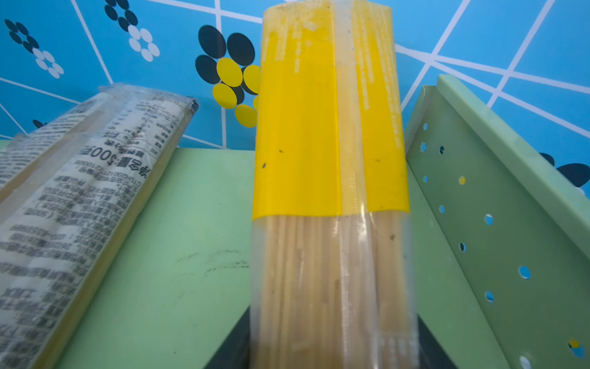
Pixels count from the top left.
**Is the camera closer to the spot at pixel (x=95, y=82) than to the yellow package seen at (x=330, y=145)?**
no

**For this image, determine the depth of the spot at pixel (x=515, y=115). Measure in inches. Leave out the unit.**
9.1

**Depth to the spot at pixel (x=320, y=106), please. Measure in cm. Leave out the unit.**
8.7

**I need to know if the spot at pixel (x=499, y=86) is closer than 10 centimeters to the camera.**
no

